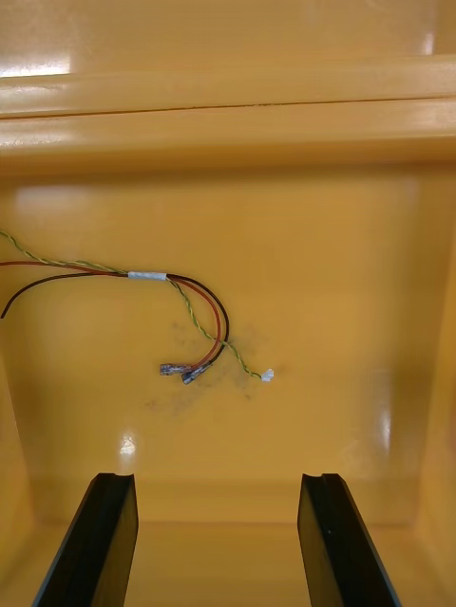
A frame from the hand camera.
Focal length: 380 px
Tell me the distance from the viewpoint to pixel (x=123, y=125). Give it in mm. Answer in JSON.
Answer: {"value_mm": 156}
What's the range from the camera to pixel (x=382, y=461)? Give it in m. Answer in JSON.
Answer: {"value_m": 0.271}
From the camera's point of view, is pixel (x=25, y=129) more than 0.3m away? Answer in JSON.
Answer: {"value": false}
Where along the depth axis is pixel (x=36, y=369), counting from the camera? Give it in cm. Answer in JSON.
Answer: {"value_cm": 26.0}
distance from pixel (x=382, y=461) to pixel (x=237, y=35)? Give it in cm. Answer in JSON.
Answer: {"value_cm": 29.0}
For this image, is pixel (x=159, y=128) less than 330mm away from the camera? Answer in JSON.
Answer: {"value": true}
